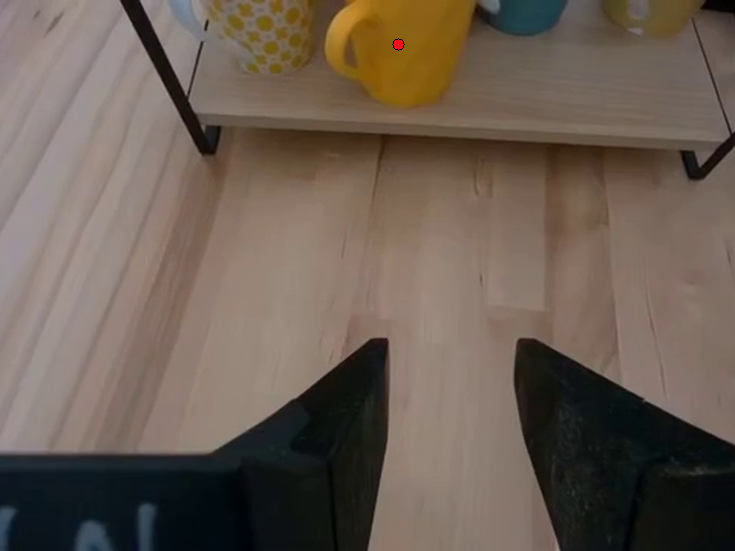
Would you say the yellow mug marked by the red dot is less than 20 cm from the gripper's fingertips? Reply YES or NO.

NO.

